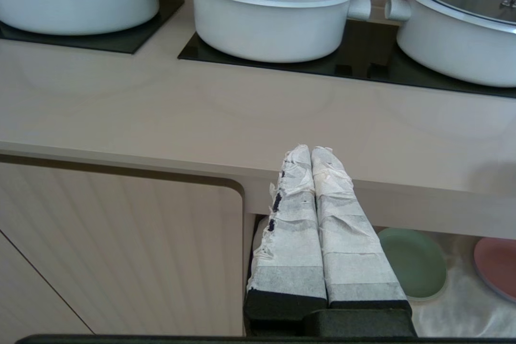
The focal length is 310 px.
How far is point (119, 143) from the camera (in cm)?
39.4
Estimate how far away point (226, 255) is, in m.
0.52
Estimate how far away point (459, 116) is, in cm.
53.6
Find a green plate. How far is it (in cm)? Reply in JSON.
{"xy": [415, 263], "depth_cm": 80.5}
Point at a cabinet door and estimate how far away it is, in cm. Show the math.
Location: (106, 248)
Edges: (14, 244), (241, 266)
Size in pixels = sqrt((241 - 14)**2 + (266 - 244)**2) = 228 px
True size ~ 38.2 cm
Distance from the camera = focal length * true size / size in pixels = 310 * 38.2 / 228 = 51.9 cm
